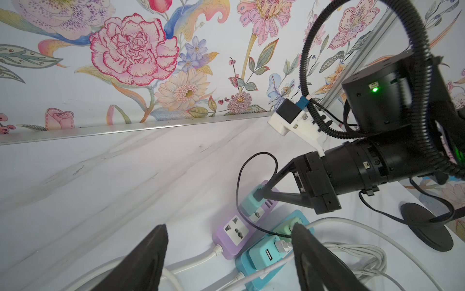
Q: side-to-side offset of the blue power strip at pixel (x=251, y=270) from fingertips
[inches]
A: right: 1.2 inches
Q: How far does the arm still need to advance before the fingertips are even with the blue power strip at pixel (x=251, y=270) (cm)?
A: 7.3 centimeters
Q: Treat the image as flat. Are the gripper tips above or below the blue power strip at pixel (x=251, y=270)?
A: above
